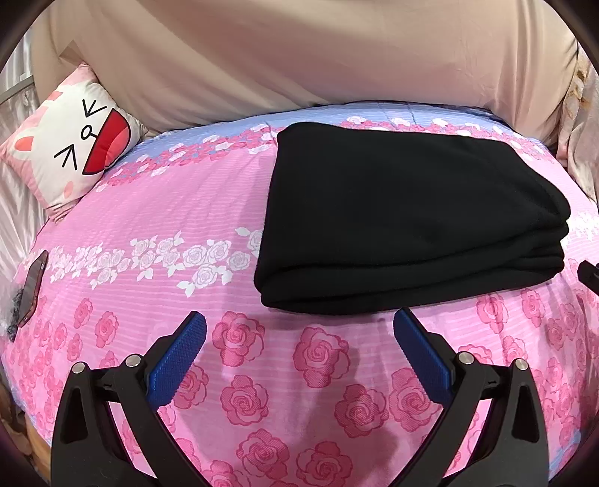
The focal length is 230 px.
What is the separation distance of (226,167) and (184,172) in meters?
0.079

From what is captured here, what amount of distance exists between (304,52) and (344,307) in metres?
0.429

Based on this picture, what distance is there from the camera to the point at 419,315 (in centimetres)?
13.8

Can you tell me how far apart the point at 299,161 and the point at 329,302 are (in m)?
0.119

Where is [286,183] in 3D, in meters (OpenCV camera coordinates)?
(-0.009, -0.045, 0.169)

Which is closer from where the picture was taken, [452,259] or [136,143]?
[452,259]

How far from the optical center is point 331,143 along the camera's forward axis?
7.96 inches

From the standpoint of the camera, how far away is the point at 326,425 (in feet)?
0.322

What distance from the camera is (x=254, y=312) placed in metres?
0.154

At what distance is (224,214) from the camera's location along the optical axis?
0.768ft

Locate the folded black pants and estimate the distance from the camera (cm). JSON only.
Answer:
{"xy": [404, 224], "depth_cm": 13.4}

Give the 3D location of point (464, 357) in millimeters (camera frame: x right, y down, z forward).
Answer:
(61, 42, 61)

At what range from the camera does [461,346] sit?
11.5 cm

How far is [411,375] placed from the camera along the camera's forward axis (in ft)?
0.363

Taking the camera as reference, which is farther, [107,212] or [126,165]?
[126,165]

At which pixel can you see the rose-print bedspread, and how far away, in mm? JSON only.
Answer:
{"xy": [149, 224], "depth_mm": 243}

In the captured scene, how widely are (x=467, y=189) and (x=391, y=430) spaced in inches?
7.19

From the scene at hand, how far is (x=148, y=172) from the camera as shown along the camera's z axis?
0.364m

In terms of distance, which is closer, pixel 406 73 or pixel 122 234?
pixel 122 234
